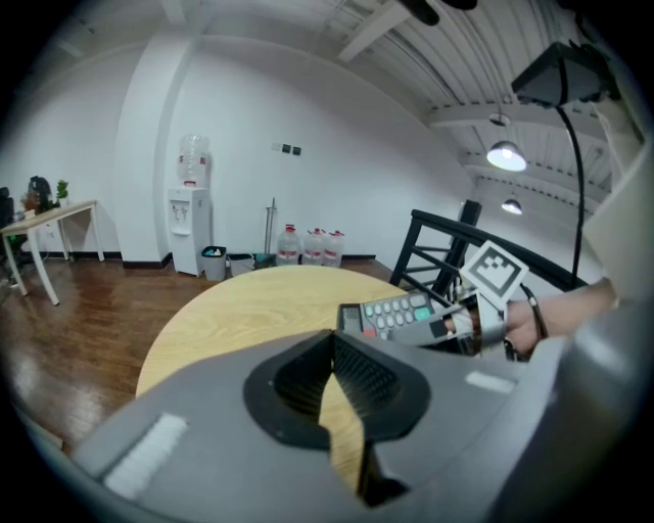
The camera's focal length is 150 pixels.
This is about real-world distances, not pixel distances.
Query: Between point (x=289, y=200) and point (x=242, y=343), what's the distance?
Result: About 171.1 cm.
Query: Point (x=265, y=306) further away than point (x=456, y=189)?
Result: no
Query: Of point (x=289, y=200) and point (x=378, y=295), which sits deeper in the scene?
Result: Point (x=289, y=200) is deeper.
Query: Can you tell how far point (x=434, y=284) is from the camera?
Result: Roughly 151.7 cm from the viewpoint.
